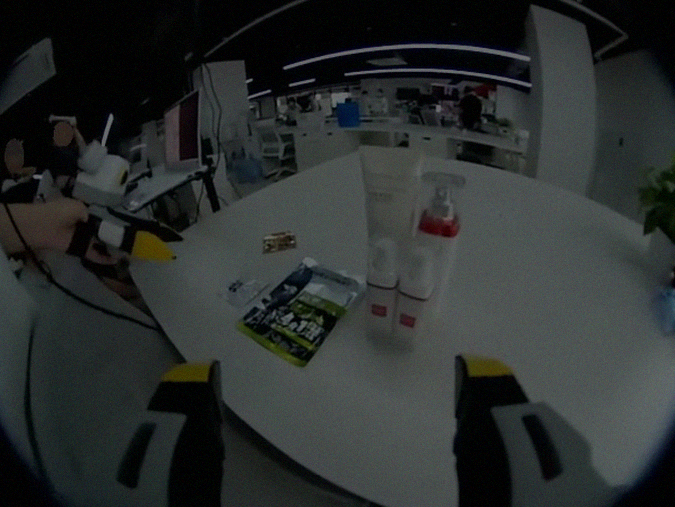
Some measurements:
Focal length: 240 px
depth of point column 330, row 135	2.6 m
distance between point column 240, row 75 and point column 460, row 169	4.8 m
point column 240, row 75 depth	3.5 m
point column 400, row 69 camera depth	4.3 m
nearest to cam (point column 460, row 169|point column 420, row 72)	point column 460, row 169
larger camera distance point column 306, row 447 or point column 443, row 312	point column 443, row 312
